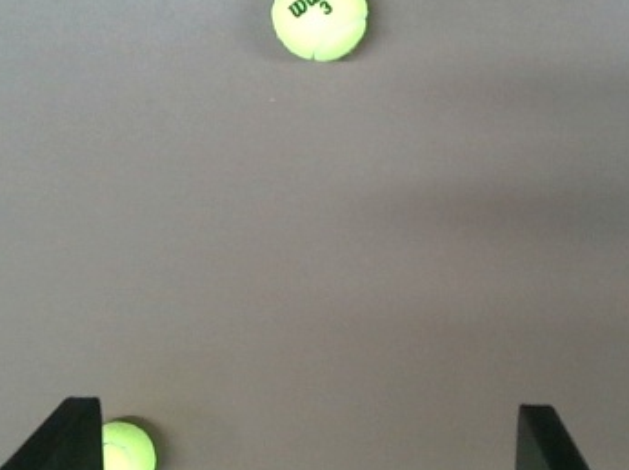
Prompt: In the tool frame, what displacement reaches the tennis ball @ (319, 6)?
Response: Left: 0.015 m / up: 0.152 m / forward: 0.335 m

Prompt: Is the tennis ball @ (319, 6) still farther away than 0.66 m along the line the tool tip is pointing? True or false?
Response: False

